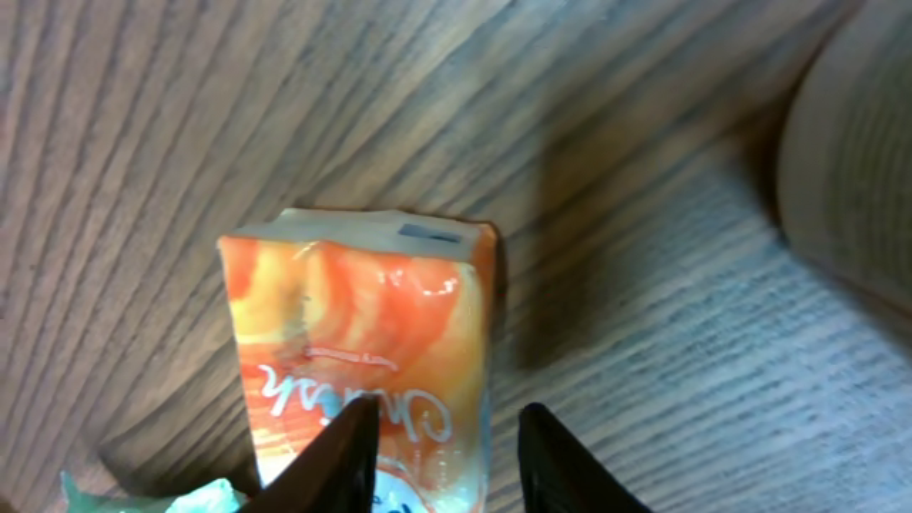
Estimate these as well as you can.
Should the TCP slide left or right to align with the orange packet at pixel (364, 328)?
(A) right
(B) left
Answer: (B)
